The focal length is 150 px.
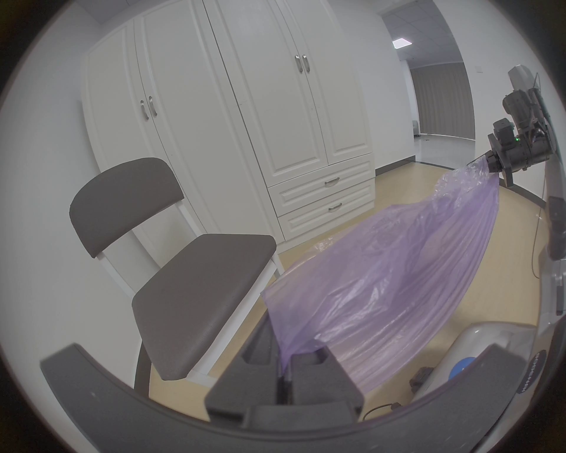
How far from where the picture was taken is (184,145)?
1.911 ft

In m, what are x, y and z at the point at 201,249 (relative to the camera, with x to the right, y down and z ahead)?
(-0.259, 0.071, 0.449)

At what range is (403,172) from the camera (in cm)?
156.7

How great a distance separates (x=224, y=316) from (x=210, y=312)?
1.03 inches

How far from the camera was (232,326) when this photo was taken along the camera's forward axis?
0.881ft

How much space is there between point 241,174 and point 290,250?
1.896ft

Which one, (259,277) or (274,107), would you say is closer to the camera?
(259,277)

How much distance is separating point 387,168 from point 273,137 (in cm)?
178.9

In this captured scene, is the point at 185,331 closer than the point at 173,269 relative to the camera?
Yes

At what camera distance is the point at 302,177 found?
834mm

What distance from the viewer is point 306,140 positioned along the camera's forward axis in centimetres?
76.0

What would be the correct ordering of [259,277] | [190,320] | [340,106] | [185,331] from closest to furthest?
[185,331], [190,320], [259,277], [340,106]

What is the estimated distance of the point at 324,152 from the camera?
32.23 inches

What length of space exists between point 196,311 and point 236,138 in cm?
71.4

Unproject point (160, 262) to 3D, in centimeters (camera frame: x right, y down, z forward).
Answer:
(-73.9, 21.4, 76.0)

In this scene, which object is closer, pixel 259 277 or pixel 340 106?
pixel 259 277

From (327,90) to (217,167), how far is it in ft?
2.440

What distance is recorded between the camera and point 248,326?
0.631 meters

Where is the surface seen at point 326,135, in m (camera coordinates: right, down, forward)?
(0.249, -0.527, 0.778)

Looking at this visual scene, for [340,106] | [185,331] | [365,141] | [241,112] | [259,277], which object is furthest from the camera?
[365,141]

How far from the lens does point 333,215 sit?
3.372ft

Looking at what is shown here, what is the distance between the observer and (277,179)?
80.1 cm

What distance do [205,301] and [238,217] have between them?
60.3 cm
